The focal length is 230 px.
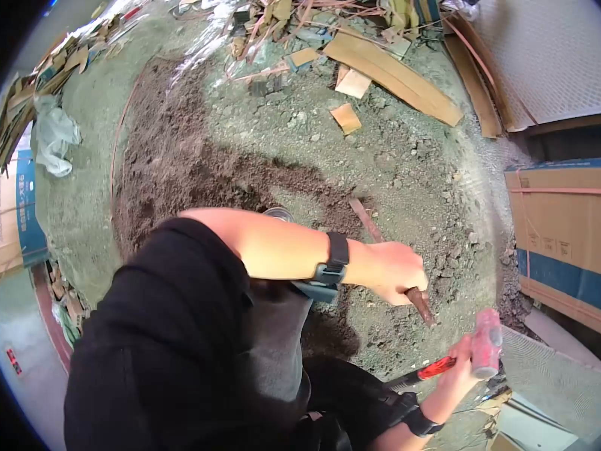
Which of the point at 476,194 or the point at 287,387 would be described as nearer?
the point at 287,387

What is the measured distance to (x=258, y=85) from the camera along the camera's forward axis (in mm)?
504

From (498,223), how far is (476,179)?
0.520 feet

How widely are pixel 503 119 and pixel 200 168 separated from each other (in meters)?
0.868

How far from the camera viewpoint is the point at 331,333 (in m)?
0.603

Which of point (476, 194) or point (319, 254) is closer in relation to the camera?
point (319, 254)

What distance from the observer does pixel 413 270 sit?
0.254 meters

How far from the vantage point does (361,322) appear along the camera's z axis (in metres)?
0.603

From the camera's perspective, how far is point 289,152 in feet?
1.778

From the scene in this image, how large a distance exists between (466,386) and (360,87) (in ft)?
2.044

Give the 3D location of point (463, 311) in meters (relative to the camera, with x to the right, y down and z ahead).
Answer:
(0.509, 0.275, 0.557)

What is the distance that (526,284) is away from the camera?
44.4 cm

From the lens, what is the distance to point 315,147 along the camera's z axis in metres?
0.530

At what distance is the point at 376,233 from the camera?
38.4cm

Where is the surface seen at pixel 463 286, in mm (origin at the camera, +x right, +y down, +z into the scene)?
(479, 182, 541)

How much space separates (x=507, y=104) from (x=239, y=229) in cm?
73.7

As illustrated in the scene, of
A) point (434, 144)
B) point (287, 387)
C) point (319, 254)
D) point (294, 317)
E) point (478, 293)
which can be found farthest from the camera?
point (478, 293)

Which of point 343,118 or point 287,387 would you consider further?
point 343,118

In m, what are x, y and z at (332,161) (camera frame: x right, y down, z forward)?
(0.076, -0.156, 0.539)

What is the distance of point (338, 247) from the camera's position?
0.853 feet

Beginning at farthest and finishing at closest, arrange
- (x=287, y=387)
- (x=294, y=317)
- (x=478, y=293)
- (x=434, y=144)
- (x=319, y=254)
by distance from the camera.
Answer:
(x=478, y=293)
(x=434, y=144)
(x=319, y=254)
(x=294, y=317)
(x=287, y=387)

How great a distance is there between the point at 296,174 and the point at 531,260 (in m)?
0.744

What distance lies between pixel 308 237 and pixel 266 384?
6.33 inches
